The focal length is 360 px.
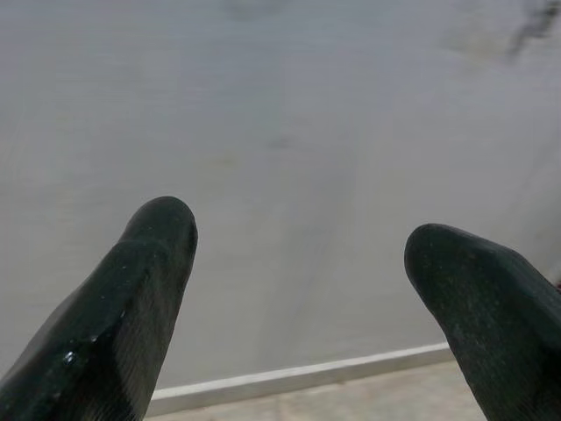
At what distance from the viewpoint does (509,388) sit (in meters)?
0.065

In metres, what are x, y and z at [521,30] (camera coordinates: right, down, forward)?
(0.300, -0.220, 0.443)

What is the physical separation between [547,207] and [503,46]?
17.45 inches

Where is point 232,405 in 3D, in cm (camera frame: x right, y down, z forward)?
(-11.2, 46.4, 83.0)

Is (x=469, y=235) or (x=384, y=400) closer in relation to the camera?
(x=469, y=235)

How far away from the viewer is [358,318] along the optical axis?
77.0 centimetres

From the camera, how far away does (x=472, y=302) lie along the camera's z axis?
0.246 feet

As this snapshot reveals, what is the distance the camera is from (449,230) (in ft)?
0.305

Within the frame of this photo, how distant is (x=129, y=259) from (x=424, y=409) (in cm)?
104.5

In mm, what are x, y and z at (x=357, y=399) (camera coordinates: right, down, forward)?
(191, 480, 885)

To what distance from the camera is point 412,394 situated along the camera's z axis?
921 mm

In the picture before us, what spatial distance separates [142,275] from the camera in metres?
0.065

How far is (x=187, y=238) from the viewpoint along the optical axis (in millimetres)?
93

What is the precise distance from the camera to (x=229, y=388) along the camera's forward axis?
80.2cm

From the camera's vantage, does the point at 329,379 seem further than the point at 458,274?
Yes

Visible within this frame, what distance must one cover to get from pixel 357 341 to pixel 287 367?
172 millimetres

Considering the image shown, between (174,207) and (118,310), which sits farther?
(174,207)

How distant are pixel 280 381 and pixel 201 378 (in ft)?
0.610

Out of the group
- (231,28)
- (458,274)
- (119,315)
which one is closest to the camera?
(119,315)

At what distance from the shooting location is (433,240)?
9.3cm

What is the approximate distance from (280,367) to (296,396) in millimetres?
112

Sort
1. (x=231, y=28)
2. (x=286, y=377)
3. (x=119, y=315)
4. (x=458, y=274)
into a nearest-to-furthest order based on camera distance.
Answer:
(x=119, y=315) → (x=458, y=274) → (x=231, y=28) → (x=286, y=377)
